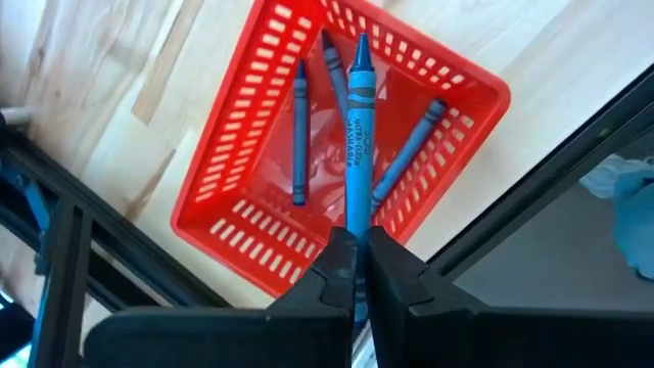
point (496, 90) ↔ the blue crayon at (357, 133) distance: 6.5 cm.
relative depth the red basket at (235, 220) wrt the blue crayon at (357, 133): 11.2 cm.
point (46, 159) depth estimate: 26.5 cm.
